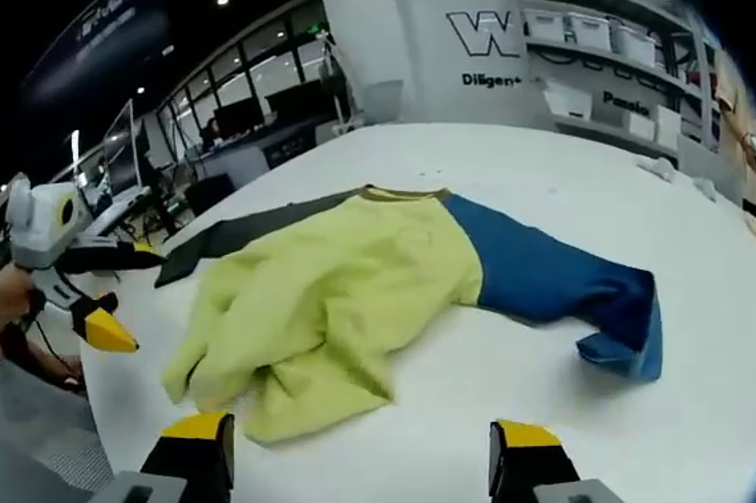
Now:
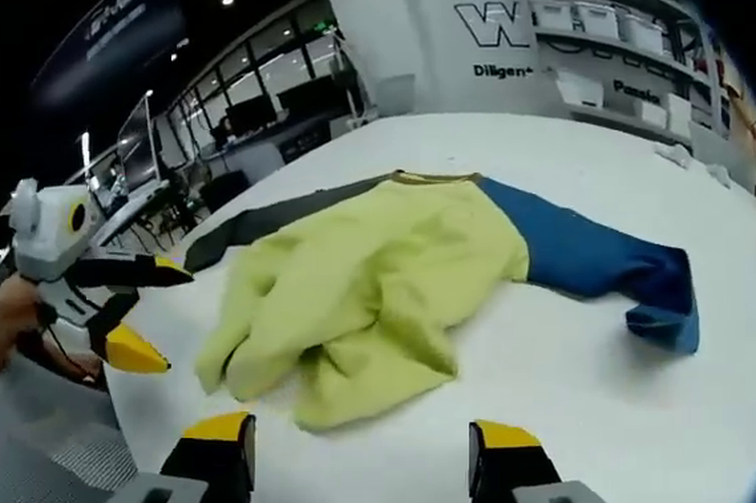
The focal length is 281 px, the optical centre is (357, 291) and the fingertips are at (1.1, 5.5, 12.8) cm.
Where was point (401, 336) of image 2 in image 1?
[344, 359]
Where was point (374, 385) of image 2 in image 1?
[314, 405]
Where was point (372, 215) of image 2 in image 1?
[336, 233]
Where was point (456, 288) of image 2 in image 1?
[399, 314]
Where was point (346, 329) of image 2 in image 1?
[293, 351]
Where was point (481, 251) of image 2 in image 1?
[432, 274]
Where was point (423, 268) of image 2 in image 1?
[369, 293]
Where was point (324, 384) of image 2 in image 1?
[271, 402]
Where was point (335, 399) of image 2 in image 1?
[280, 416]
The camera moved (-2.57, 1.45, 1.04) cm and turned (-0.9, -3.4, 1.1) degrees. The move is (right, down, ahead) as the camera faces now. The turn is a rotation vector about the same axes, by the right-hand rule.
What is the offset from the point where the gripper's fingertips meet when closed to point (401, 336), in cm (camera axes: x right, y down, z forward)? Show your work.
Same point in image 1: (344, 359)
Lens distortion: small
Corrected for the turn = (344, 359) rotated by (0.9, 3.4, -1.1) degrees = (362, 354)
Disparity in x = 362 - 401 = -39 px
Pixels from centre = 362 - 357 = 5 px
Depth = (focal length · move right - pixels from centre · move ahead) / disparity = (281 · (-2.57) - 5 · 1.04) / (-39) = (-722.17 - 5.2) / (-39) = -727.37 / (-39) = 18.7 cm
Right of the camera = (x - centre x) · depth / focal length = (401 - 357) · 18.7 / 281 = 2.9 cm
Down from the camera = (y - centre y) · depth / focal length = (336 - 291) · 18.7 / 281 = 3.0 cm
Offset = (right, down, depth) - fingertips = (2.9, 3.0, 18.7) - (1.1, 5.5, 12.8) = (1.8, -2.5, 5.9) cm
Would closing now pinch that exact spot? no
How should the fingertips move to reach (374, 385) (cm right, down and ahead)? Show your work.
Same point in image 1: (314, 405)
Lens distortion: too large to triangulate
Depth by eye ≈ 16.5 cm
Right of the camera ≈ 1.0 cm
Down from the camera ≈ 5.8 cm
Offset = (right, down, depth) - fingertips = (1.0, 5.8, 16.5) - (1.1, 5.5, 12.8) = (-0.1, 0.3, 3.7) cm
Would closing now pinch that exact spot? no
